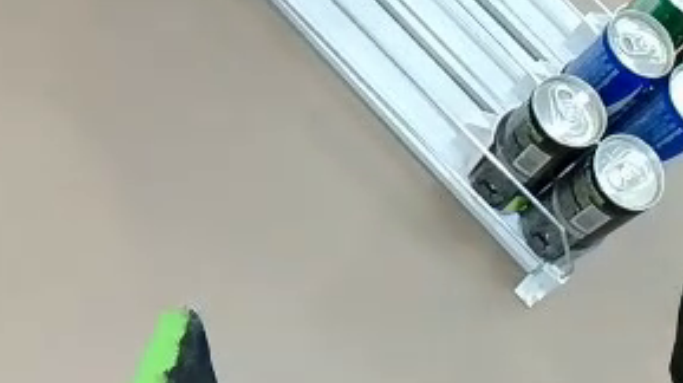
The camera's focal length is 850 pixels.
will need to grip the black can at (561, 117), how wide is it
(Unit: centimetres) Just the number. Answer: 4.9
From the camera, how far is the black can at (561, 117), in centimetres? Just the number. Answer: 52.8
